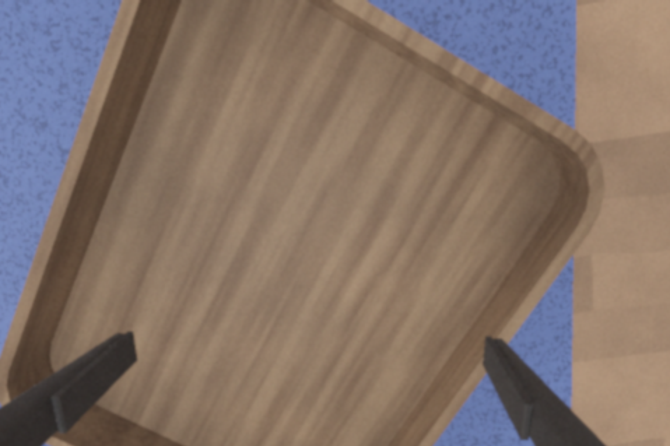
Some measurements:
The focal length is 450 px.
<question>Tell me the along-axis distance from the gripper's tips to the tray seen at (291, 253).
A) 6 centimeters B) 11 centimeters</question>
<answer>A</answer>
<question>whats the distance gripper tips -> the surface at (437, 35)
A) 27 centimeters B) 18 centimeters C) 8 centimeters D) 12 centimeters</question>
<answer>D</answer>
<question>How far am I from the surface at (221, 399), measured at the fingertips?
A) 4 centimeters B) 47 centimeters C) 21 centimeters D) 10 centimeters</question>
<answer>D</answer>
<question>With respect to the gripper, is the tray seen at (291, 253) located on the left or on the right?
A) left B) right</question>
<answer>A</answer>
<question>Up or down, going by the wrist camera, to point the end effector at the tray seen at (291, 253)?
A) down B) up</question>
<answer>B</answer>
